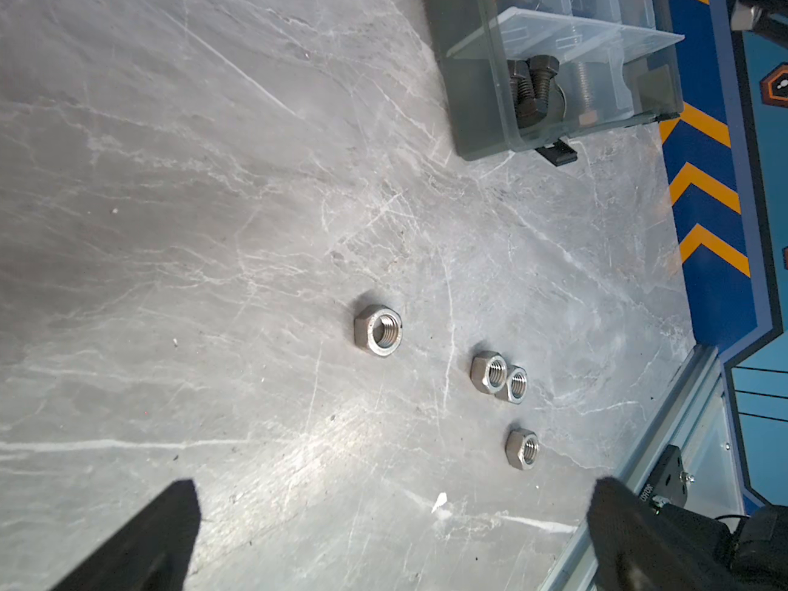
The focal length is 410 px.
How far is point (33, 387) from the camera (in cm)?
13.7
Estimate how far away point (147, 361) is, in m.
0.16
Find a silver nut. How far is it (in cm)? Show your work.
Position in the image: (376, 324)
Opposite edges: (355, 318), (400, 340)
Apparent span = √((400 − 355)² + (340 − 318)²) = 50 px
Actual span ≈ 2.7 cm
Depth = focal length × actual span / apparent span = 410 × 2.7 / 50 = 22.1 cm
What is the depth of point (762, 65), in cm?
48.0
